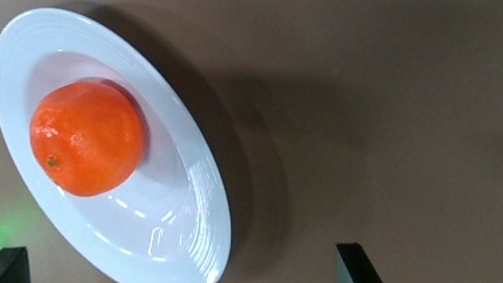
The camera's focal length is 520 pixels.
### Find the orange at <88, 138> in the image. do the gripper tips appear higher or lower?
The gripper tips are lower in the image.

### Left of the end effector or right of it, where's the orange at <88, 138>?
The orange at <88, 138> is positioned to the gripper's left.

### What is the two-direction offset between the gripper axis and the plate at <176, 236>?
The sideways and vertical offset from the gripper's axis to the plate at <176, 236> is 1.5 cm to the left and 7.7 cm down.

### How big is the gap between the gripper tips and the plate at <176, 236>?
Measured from the fingertips, the plate at <176, 236> is 19.2 cm away.

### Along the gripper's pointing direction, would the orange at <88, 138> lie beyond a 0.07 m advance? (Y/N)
Y

